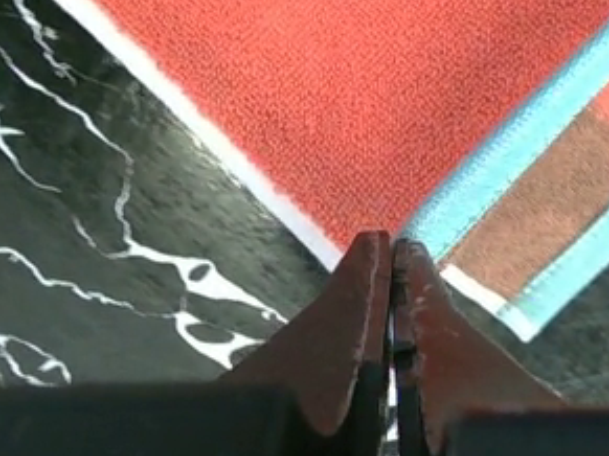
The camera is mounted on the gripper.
From the camera's viewpoint, the closer of the spot at (279, 356) and the spot at (463, 291) is the spot at (279, 356).
Going straight from the spot at (183, 262) to the spot at (258, 185) covers 39 millimeters.
Looking through the camera, the spot at (34, 166) is about 231 millimeters away.
The distance between the camera and the spot at (258, 185) comes out to 218 millimeters.
The Euclidean distance from the spot at (116, 348) to the spot at (34, 166) measures 59 millimeters.
Seen from the camera, the spot at (183, 262) lies at a depth of 242 millimeters.
From the spot at (463, 291) to the spot at (279, 356) it is 159 millimeters.
In this image, the depth of the spot at (227, 11) is roughly 203 millimeters.
